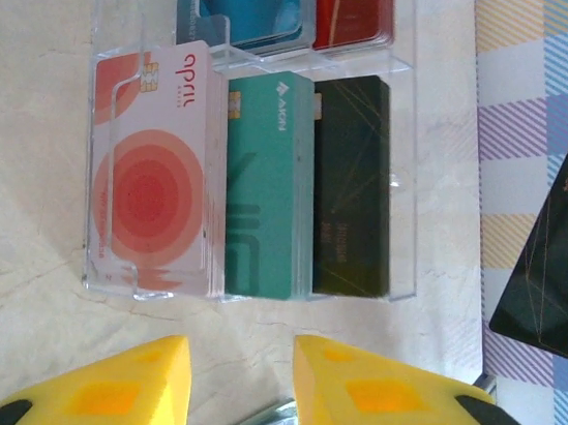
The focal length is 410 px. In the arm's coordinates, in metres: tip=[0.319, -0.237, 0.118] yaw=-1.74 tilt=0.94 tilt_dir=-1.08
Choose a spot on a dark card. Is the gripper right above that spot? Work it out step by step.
Dark card: at (351, 199)
Going straight down, the gripper lands at: (53, 303)
Gap right in the picture ≈ 0.071 m
Gap up in the picture ≈ 0.041 m
Picture right, in the arm's axes = (cos(yaw), sin(yaw)) = (cos(-1.74), sin(-1.74)) = (-0.168, -0.986)
Picture up, in the arm's axes = (-sin(yaw), cos(yaw)) = (0.986, -0.168)
Move = gap right × picture right + gap up × picture up = 0.071 × (-0.168, -0.986) + 0.041 × (0.986, -0.168) = (0.028, -0.077) m
Target = tip + move = (0.319, -0.237) + (0.028, -0.077) = (0.347, -0.314) m
Distance to move = √(0.028² + (-0.077)²) = 0.082 m
Lined up (within 0.02 m)? 0.082 ≥ 0.02, so no
